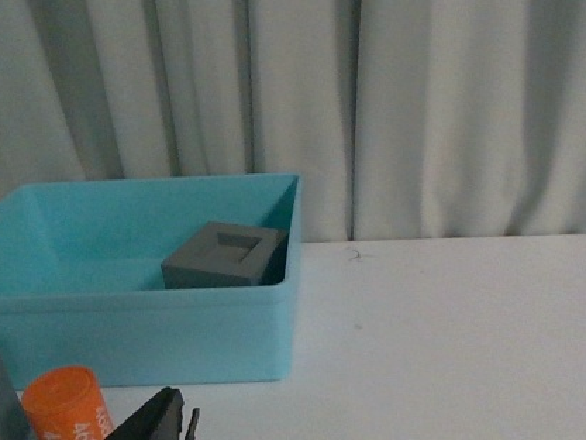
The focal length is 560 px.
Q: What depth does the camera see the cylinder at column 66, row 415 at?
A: It's 35.8 centimetres away.
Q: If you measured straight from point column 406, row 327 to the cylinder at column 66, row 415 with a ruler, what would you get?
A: Close to 31.1 centimetres.
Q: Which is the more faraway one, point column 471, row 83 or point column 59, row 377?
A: Point column 471, row 83 sits farther back.
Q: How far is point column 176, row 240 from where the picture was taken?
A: The camera is 67.5 centimetres from point column 176, row 240.
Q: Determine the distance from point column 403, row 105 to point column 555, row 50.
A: Around 16.7 centimetres.
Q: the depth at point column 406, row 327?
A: Maybe 53.6 centimetres.
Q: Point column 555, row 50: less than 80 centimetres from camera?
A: yes
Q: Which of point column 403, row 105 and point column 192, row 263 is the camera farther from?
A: I'd go with point column 403, row 105.
